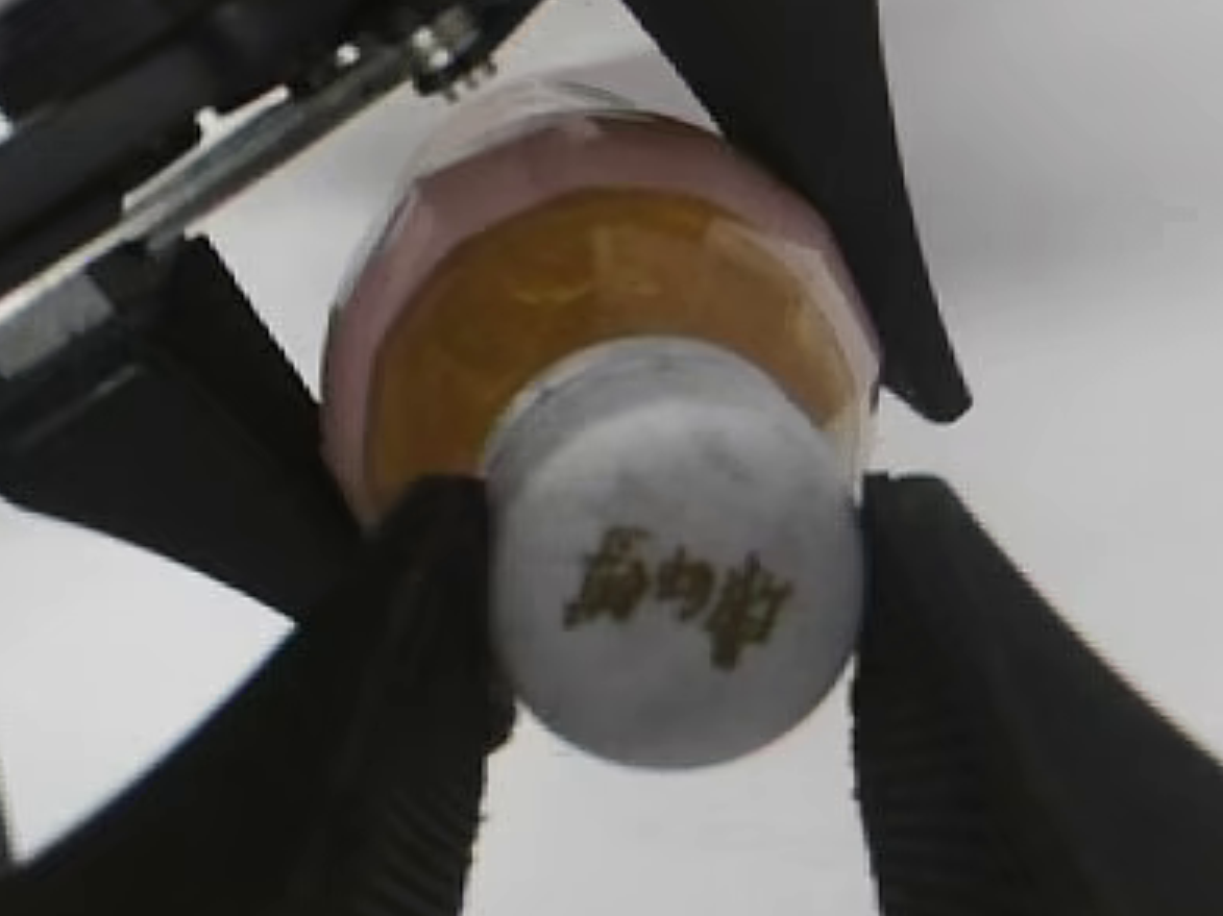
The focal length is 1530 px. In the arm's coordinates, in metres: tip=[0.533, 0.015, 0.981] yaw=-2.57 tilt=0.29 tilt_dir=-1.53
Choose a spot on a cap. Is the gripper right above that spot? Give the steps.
Cap: at (670, 589)
Going straight down, the gripper lands at: (677, 596)
Error right in the image ≈ -0.001 m
Error up in the image ≈ 0.003 m
Image right, in the arm's axes = (cos(yaw), sin(yaw)) = (cos(-2.57), sin(-2.57)) = (-0.841, -0.541)
Image up, in the arm's axes = (-sin(yaw), cos(yaw)) = (0.541, -0.841)
Move = error right × image right + error up × image up = -0.001 × (-0.841, -0.541) + 0.003 × (0.541, -0.841) = (0.002, -0.002) m
New position = tip + move = (0.533, 0.015) + (0.002, -0.002) = (0.535, 0.013) m
Distance to move = √(0.002² + (-0.002)²) = 0.003 m
Lined up (within 0.02 m)? 0.003 < 0.02, so yes
